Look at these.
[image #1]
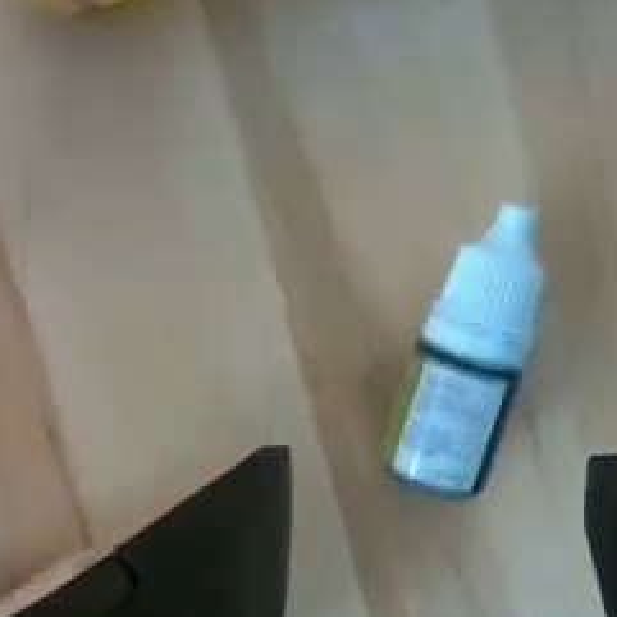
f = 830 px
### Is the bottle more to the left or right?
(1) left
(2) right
2

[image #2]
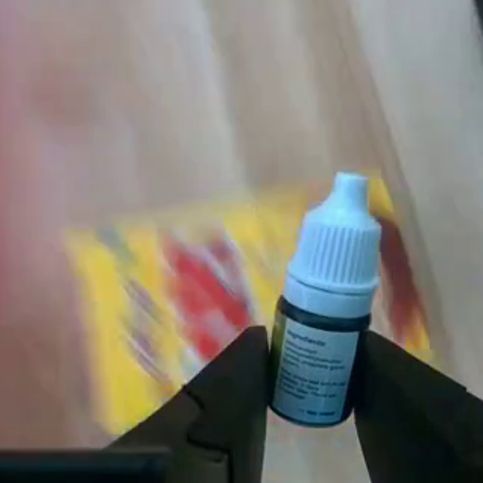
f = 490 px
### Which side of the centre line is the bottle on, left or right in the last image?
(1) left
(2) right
2

